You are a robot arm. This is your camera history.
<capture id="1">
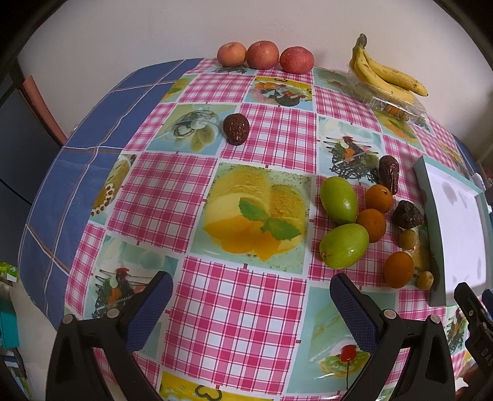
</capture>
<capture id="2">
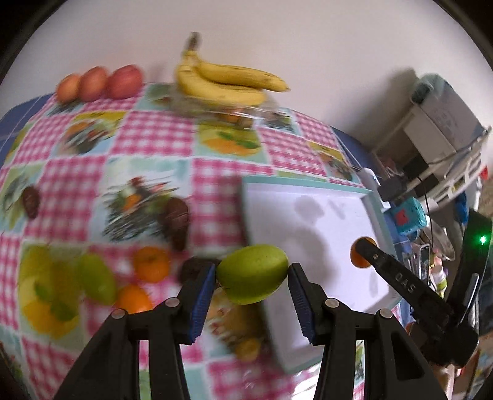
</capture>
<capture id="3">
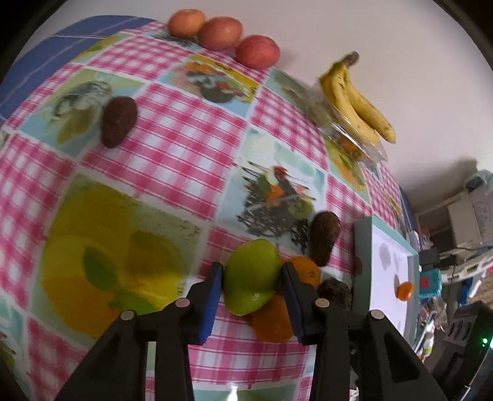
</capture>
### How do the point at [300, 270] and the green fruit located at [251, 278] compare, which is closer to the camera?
green fruit located at [251, 278]

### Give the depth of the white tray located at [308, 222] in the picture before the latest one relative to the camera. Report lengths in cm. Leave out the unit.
26.5

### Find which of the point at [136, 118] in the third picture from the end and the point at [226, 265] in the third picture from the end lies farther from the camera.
point at [136, 118] in the third picture from the end

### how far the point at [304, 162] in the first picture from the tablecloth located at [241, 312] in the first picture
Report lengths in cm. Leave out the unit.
18.5

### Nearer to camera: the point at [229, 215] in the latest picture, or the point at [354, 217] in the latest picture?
point at [229, 215] in the latest picture

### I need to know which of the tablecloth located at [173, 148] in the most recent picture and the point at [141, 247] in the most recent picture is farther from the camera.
tablecloth located at [173, 148] in the most recent picture

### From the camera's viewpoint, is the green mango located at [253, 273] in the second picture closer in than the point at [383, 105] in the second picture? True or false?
True.

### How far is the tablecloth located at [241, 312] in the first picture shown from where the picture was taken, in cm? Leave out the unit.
15.8

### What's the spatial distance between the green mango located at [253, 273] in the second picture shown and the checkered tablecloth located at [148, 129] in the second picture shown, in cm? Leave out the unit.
26.4

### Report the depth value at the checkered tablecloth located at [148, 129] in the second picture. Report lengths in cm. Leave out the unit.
23.9

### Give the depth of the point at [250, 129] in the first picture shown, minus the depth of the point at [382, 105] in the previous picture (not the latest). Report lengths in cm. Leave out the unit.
-17.2

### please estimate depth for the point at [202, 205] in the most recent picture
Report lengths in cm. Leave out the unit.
14.3

